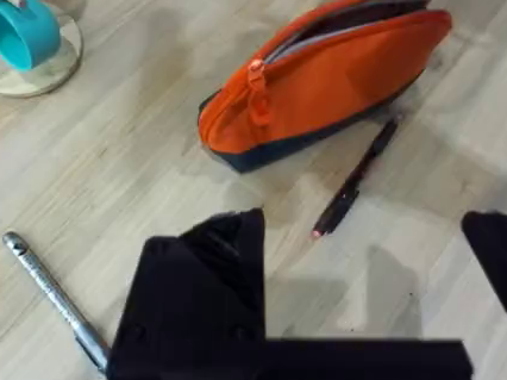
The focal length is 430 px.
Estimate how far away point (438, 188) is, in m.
0.393
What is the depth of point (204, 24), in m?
0.428
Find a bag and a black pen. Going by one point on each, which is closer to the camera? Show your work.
Bag: at (329, 70), depth ≈ 33.0 cm
Black pen: at (356, 182), depth ≈ 38.3 cm
Compare the depths: 33.0 < 38.3
Closer to the camera: bag
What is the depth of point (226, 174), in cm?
38.3
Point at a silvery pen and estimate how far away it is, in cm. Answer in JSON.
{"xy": [55, 297], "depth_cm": 33.7}
